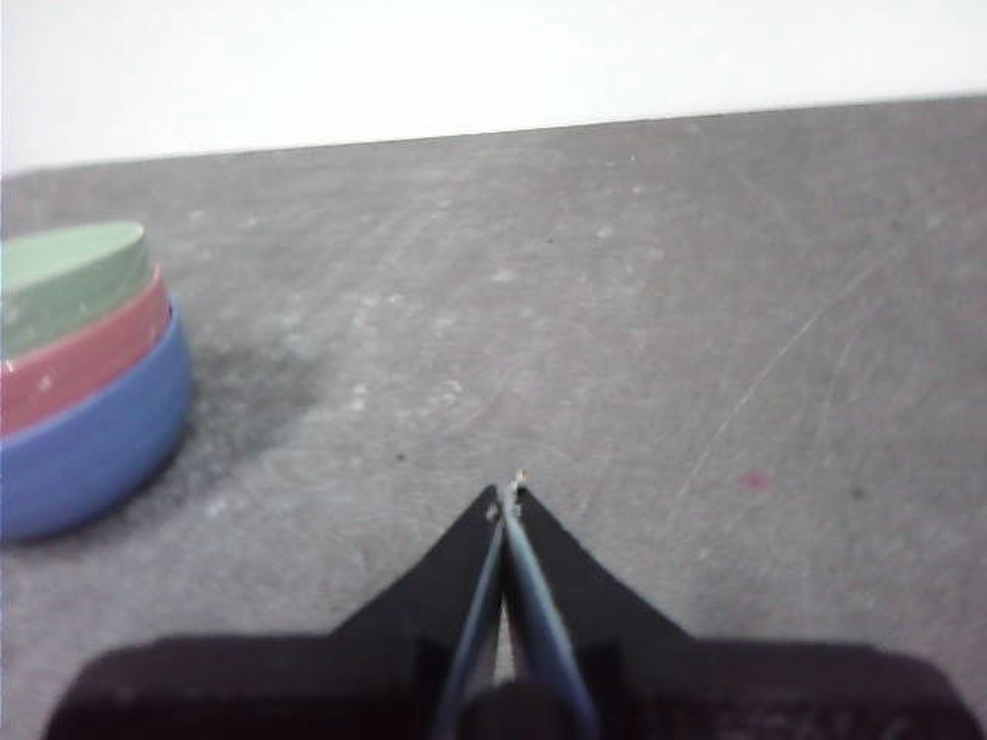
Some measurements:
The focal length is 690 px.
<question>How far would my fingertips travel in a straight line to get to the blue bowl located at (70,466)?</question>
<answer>0.224 m.</answer>
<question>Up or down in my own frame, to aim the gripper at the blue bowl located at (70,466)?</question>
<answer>Down.</answer>
